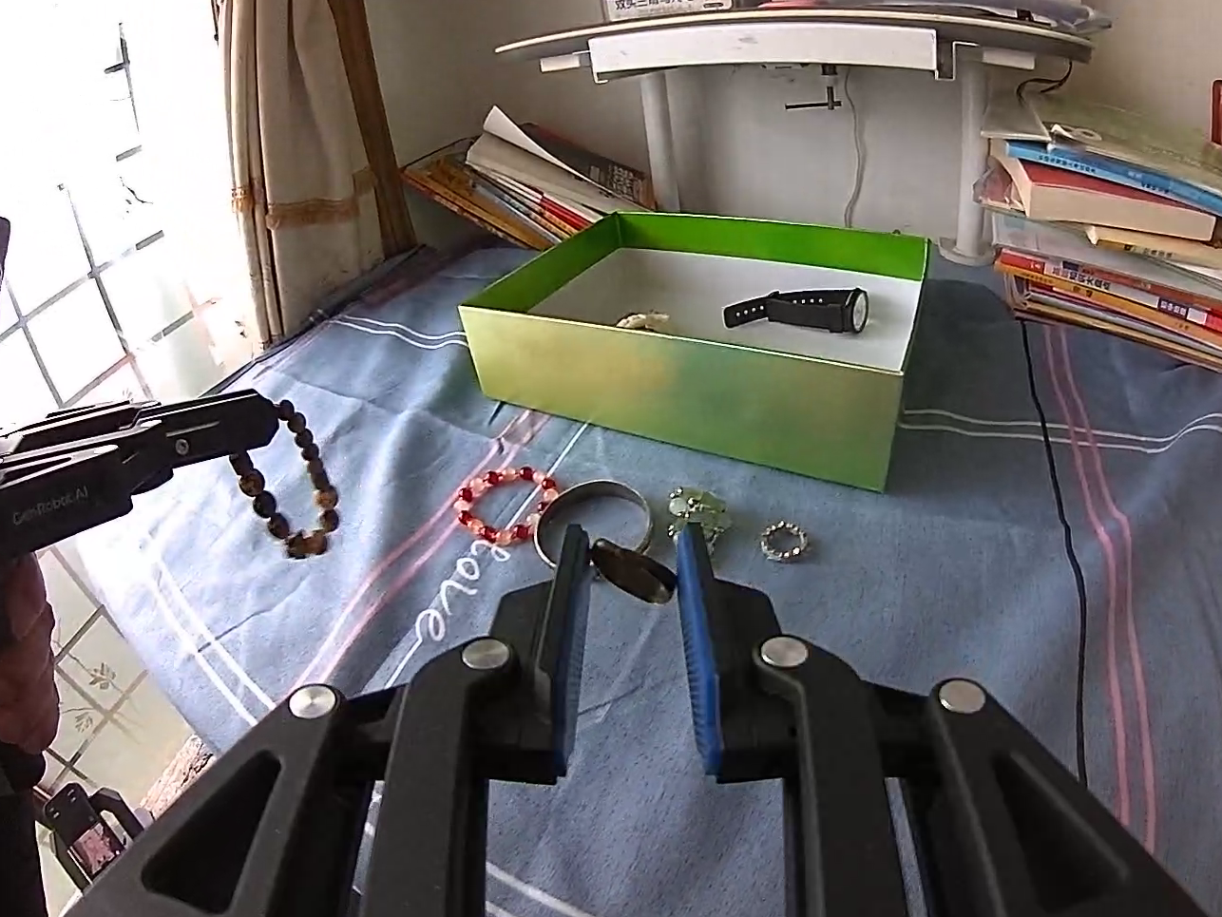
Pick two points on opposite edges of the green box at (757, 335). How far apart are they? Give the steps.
True size ≈ 29.5 cm
Opposite edges: (496, 281), (906, 366)
Size in pixels = √((906 - 496)² + (366 - 281)²) = 419 px
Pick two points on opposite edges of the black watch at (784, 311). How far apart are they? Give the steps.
True size ≈ 11.2 cm
Opposite edges: (723, 311), (868, 311)
Size in pixels = 868 - 723 = 145 px
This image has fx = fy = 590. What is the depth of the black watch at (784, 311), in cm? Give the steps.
Distance = focal length · true size / size in pixels = 590 · 11.2 / 145 = 45.6 cm
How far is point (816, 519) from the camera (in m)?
0.278
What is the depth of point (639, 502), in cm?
29.9
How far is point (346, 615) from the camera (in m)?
0.252
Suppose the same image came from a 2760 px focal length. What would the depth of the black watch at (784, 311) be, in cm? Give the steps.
Distance = focal length · true size / size in pixels = 2760 · 11.2 / 145 = 213.2 cm
